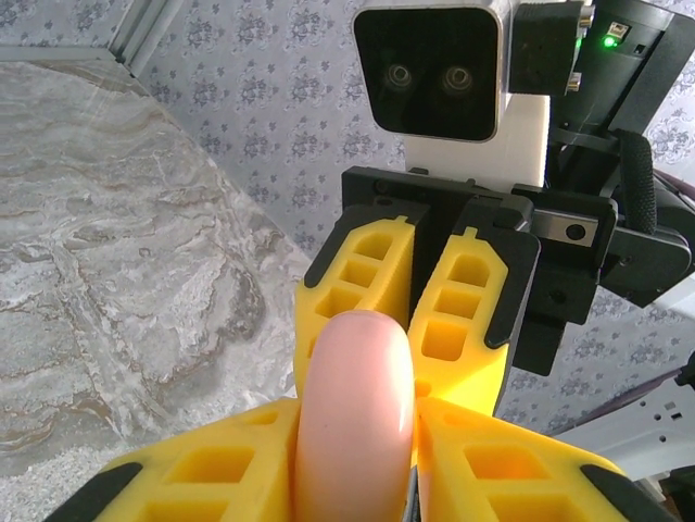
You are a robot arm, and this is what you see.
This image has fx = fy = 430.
<question>Checking: how far is the spot at (50, 411) from my camera right now?
(A) 31.8 cm
(B) 61.1 cm</question>
<answer>(A) 31.8 cm</answer>
<question>What distance separates the spot at (87, 445) from the camera?
(A) 22.8 cm
(B) 32.2 cm</question>
<answer>(B) 32.2 cm</answer>
<question>Range to the spot at (527, 58)?
(A) 2.9 cm
(B) 5.7 cm
(C) 23.0 cm
(D) 11.5 cm</question>
<answer>(D) 11.5 cm</answer>
<question>Nearer to camera: the spot at (356, 127), or the spot at (424, 129)?
(A) the spot at (424, 129)
(B) the spot at (356, 127)</question>
<answer>(A) the spot at (424, 129)</answer>
<question>What is the depth value of the spot at (143, 301)?
(A) 43.0 cm
(B) 27.4 cm</question>
<answer>(A) 43.0 cm</answer>
<question>I'd like to know the distance between the spot at (424, 129) and the spot at (356, 127).
(A) 34.1 cm
(B) 88.5 cm
(C) 55.0 cm</question>
<answer>(C) 55.0 cm</answer>
<question>Camera-to-spot at (0, 128) range?
(A) 86.2 cm
(B) 42.5 cm</question>
<answer>(B) 42.5 cm</answer>
